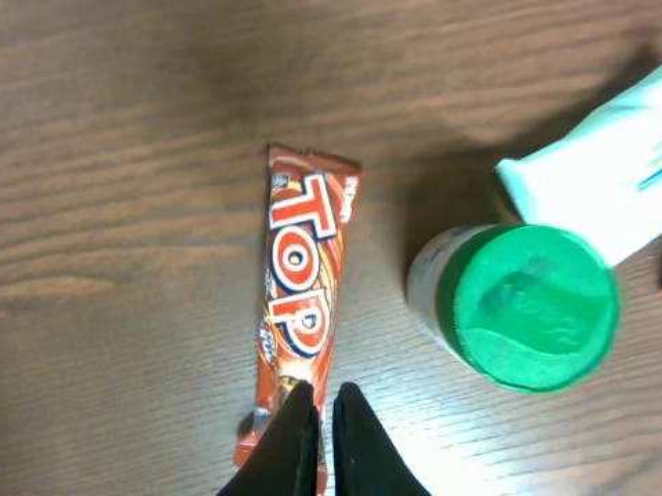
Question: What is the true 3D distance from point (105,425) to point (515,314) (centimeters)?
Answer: A straight line from point (105,425) to point (515,314) would be 21.9 cm long.

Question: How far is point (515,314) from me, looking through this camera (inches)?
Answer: Relative to the camera, point (515,314) sits at a depth of 6.8 in.

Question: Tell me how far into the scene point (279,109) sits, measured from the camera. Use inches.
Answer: Point (279,109) lies at roughly 9.6 in from the camera.

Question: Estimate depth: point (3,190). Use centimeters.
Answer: In camera coordinates, point (3,190) has a depth of 23.4 cm.

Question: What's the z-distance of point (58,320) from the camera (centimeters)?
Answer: From the viewpoint of this photo, point (58,320) is 23.8 cm away.

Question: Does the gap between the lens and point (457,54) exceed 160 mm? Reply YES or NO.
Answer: YES

